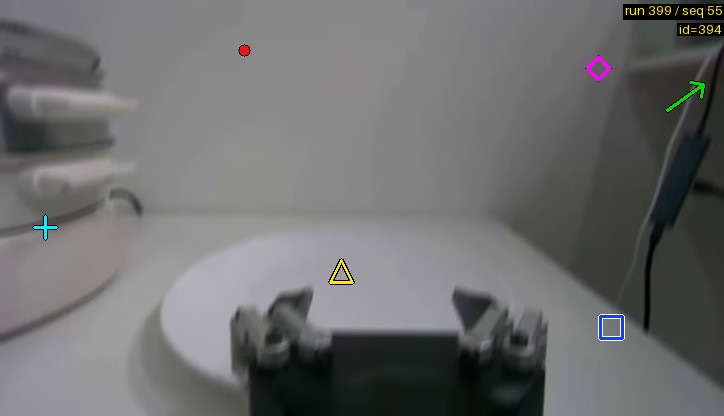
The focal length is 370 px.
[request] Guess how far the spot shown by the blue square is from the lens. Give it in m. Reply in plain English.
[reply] From the lens, the spot shown by the blue square is about 0.345 m away.
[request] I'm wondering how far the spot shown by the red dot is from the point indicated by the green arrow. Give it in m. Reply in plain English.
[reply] The spot shown by the red dot lies at a distance from the point indicated by the green arrow of about 0.664 m.
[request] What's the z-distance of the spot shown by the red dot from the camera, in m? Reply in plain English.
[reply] In camera coordinates, the spot shown by the red dot has a depth of 0.601 m.
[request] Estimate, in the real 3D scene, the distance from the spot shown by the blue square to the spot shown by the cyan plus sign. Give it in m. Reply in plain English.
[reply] The segment joining the spot shown by the blue square and the spot shown by the cyan plus sign has a length of 0.514 m.
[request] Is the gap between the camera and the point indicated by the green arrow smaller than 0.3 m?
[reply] no
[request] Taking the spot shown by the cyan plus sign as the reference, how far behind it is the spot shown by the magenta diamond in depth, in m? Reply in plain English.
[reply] Relative to the camera, the spot shown by the magenta diamond is deeper than the spot shown by the cyan plus sign by 0.309 m.
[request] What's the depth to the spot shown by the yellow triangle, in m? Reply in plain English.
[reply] The spot shown by the yellow triangle is at a depth of 0.433 m.
